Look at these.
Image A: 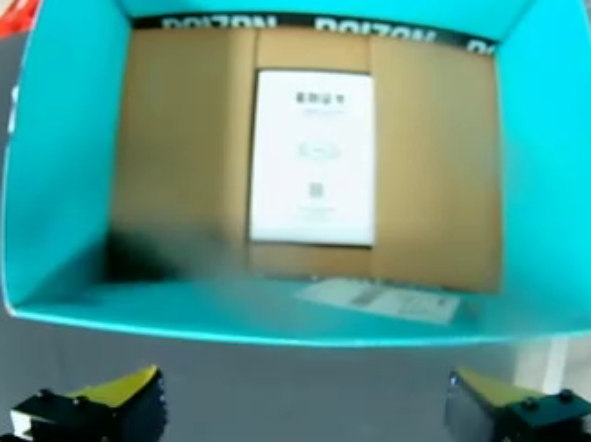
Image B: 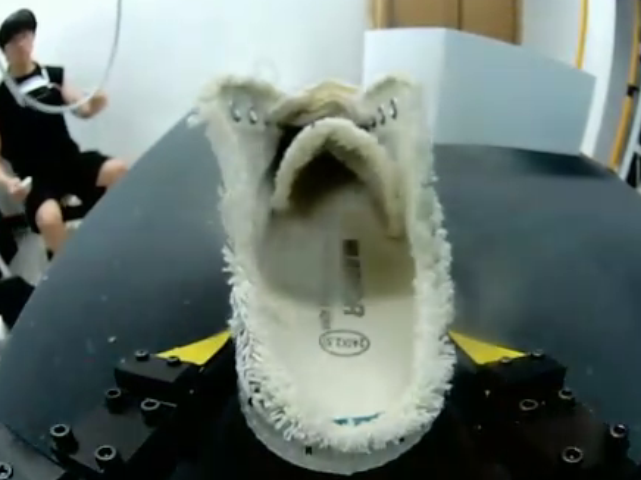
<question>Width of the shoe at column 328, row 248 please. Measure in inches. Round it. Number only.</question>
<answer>3</answer>
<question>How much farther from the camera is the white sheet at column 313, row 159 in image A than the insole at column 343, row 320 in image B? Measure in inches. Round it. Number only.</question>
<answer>9</answer>
